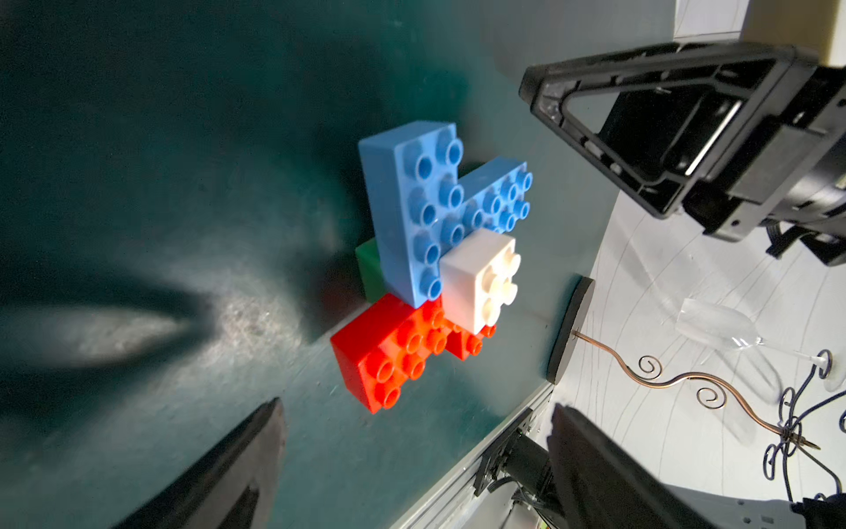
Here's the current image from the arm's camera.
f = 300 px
How far ahead of your fingertips is the green lego brick near (365, 252), counting only the way the gripper faces? Give it in cm.
6 centimeters.
How far from the tips of my gripper is the blue brick near (427, 210)? Give it in cm.
7 centimeters.
Which way should the end effector shift to line up with the green lego brick near (365, 252), left or right?
Left.
How big a vertical shift, in the gripper frame, aims the gripper at the green lego brick near (365, 252)? Give it in cm.
3 centimeters up.
